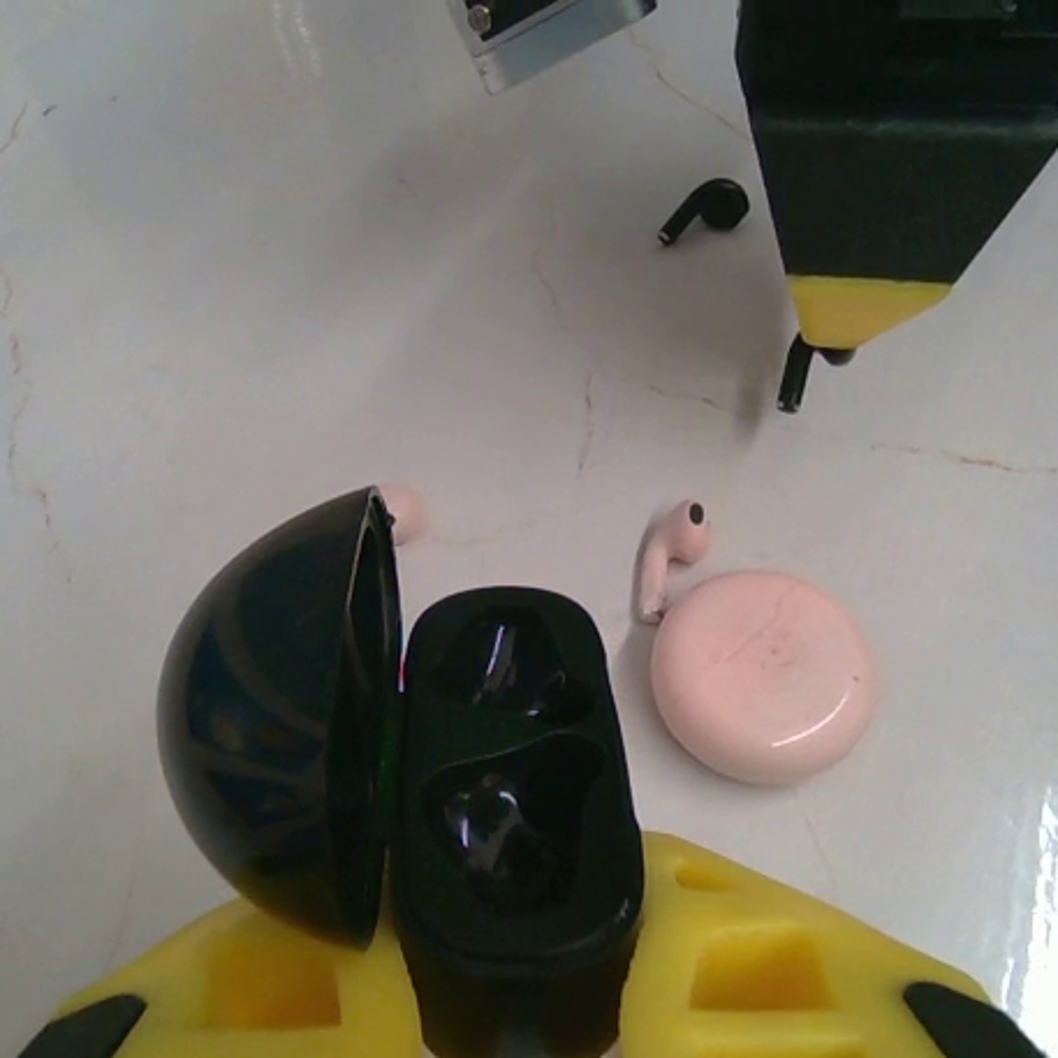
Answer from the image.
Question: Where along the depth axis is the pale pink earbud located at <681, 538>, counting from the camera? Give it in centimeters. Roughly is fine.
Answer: 23 cm

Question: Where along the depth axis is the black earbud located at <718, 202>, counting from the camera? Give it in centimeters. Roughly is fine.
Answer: 30 cm

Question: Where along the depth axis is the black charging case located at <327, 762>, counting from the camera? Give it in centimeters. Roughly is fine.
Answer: 7 cm

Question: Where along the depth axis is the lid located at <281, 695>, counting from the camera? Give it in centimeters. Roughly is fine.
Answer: 7 cm

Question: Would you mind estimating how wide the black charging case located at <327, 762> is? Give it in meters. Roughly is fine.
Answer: 0.05 m

